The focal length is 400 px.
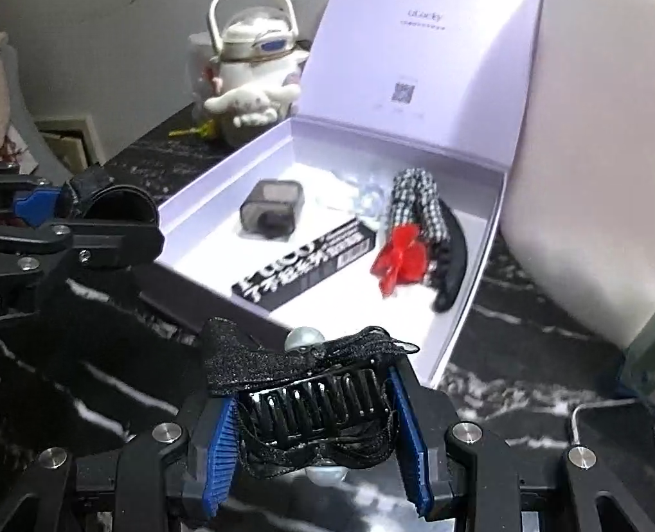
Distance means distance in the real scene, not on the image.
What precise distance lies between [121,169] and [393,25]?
36.1cm

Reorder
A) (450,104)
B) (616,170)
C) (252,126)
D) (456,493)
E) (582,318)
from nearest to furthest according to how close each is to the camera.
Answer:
(456,493)
(616,170)
(582,318)
(450,104)
(252,126)

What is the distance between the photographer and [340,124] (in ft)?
1.198

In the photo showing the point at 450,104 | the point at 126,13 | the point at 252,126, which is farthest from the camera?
the point at 126,13

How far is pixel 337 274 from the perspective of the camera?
0.300 meters

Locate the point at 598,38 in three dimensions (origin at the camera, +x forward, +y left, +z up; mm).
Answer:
(177, -174, 142)

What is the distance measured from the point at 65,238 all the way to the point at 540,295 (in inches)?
12.28

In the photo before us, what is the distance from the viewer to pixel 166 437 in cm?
7.4

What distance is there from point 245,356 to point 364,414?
0.114 ft

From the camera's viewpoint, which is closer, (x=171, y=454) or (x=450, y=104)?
(x=171, y=454)

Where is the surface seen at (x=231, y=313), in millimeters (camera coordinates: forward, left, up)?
(218, 54, -27)

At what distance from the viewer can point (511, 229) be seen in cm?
31.6

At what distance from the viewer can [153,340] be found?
0.851ft

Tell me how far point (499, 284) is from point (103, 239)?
0.903 ft

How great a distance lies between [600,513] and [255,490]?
0.586 ft

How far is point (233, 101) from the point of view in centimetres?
36.6

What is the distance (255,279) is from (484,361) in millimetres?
166

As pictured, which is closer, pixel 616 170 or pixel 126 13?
pixel 616 170

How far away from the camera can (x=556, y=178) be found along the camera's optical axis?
0.259 m

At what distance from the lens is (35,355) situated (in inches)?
9.50

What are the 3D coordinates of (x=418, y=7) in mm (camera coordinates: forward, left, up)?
(326, -92, 256)

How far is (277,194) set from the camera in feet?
1.051
